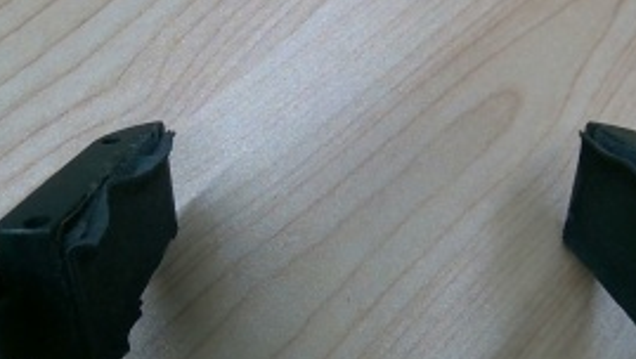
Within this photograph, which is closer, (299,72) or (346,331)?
(346,331)

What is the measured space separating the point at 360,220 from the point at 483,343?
32mm

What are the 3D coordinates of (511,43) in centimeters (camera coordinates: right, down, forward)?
(4.5, -3.2, 11.7)

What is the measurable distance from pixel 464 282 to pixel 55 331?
0.224 ft

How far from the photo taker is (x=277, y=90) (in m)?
0.11

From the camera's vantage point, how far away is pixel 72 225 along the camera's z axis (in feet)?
0.21

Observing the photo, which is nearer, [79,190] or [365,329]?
[79,190]

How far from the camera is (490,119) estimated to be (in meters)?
0.11

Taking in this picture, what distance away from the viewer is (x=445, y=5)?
12.2cm

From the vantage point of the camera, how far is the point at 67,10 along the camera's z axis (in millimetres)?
124

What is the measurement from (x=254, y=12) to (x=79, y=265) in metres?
0.08

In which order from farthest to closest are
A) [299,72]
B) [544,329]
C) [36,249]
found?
1. [299,72]
2. [544,329]
3. [36,249]

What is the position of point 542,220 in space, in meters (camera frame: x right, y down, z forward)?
(0.045, 0.008, 0.101)

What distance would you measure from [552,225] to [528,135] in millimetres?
20

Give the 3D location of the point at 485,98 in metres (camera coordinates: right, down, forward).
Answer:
(0.037, -0.018, 0.112)

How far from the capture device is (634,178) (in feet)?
0.23

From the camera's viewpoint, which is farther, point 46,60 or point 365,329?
point 46,60

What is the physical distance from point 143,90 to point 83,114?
13 mm

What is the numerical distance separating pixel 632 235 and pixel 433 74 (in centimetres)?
5.6

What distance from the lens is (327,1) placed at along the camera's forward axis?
0.12 metres

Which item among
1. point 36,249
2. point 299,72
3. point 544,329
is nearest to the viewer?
point 36,249

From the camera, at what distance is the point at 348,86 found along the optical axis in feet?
0.37

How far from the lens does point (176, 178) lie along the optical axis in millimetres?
107
